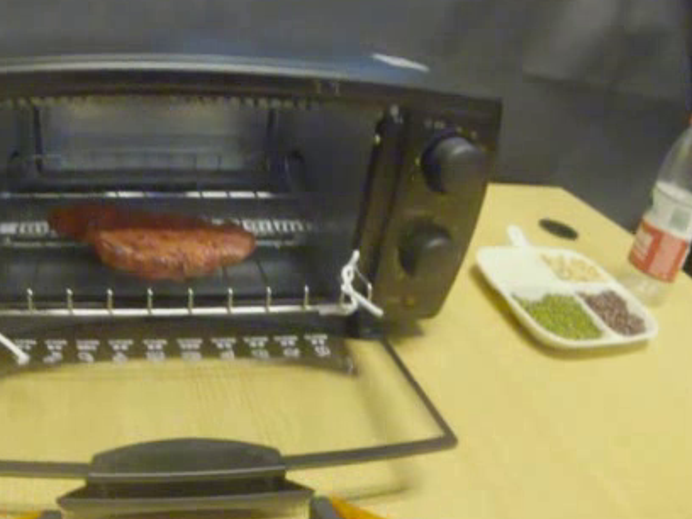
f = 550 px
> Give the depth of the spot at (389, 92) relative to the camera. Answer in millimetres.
About 286 millimetres.
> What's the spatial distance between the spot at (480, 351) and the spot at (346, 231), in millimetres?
About 158 millimetres.
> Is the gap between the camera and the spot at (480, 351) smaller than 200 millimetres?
No.
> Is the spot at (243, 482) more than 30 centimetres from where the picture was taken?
No.
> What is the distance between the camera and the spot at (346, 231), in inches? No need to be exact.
About 14 inches.
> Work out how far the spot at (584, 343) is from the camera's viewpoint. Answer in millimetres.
About 420 millimetres.
